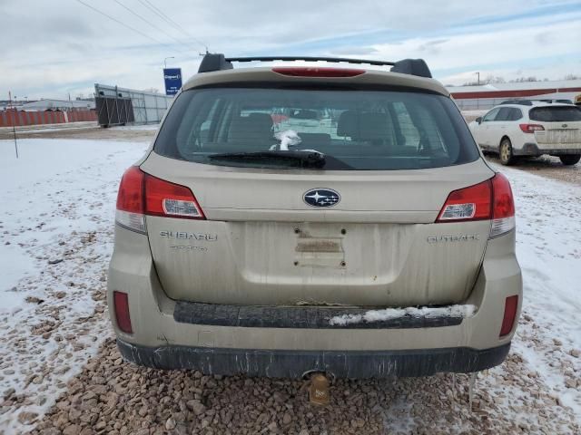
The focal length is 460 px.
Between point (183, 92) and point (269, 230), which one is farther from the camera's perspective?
point (183, 92)

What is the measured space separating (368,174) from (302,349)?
0.83 m

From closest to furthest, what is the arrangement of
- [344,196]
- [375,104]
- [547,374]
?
1. [344,196]
2. [375,104]
3. [547,374]

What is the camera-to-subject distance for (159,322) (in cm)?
206

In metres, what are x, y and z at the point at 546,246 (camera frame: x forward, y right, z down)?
(5.34, 2.97, 0.34)

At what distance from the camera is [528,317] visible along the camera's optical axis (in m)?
3.63

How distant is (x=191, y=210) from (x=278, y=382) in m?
1.39

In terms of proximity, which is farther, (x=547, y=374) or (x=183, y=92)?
(x=547, y=374)

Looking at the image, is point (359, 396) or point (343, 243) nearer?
point (343, 243)

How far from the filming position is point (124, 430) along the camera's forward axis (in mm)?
2430

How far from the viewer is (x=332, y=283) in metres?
2.04

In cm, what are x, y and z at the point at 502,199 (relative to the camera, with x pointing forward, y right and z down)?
(214, 99, -8)

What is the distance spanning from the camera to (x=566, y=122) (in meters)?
11.7

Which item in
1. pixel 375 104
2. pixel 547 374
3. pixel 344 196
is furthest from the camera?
pixel 547 374

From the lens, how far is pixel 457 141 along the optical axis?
2289 mm

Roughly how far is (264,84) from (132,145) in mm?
16287

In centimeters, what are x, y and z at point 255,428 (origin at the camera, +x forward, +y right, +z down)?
(246, -19, 113)

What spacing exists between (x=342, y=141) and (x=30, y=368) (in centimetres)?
243

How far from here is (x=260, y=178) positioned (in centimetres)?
202

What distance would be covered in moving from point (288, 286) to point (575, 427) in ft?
5.82

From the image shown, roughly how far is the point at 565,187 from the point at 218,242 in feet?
30.9

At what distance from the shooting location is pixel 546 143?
11766mm

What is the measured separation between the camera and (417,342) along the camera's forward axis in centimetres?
204
